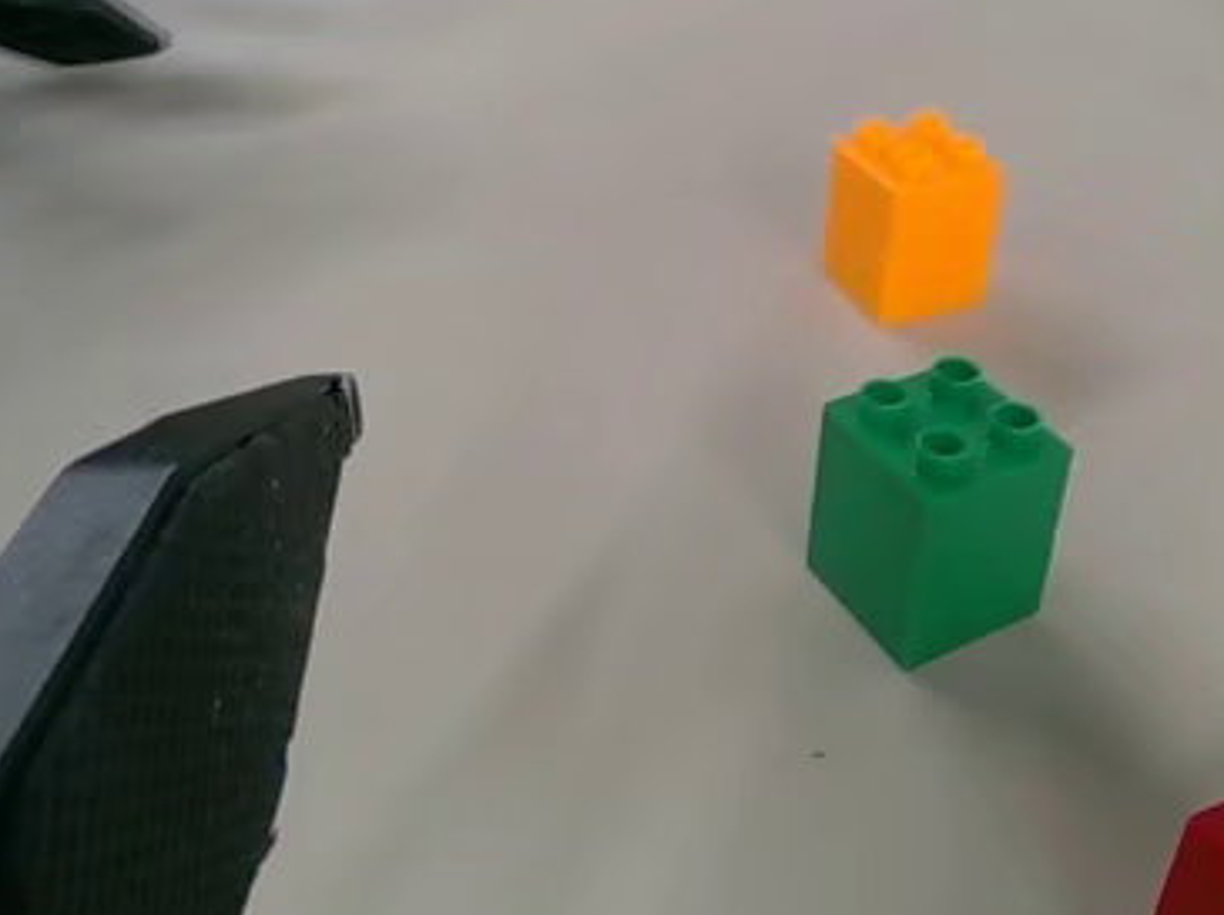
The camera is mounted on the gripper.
I want a half-size crop that includes the green cube at pixel (940, 474). Which half do I discard, left or right?
left
If you spun the picture half a turn, which of the green cube at pixel (940, 474) or the orange cube at pixel (917, 196) would sit higher in the frame?
the green cube
If objects were handed over in order from the top of the image to the bottom, which of the green cube at pixel (940, 474) or the orange cube at pixel (917, 196) would be handed over first?
the orange cube
Turned upside down by a half turn, would the image show the orange cube at pixel (917, 196) in its right half?
no
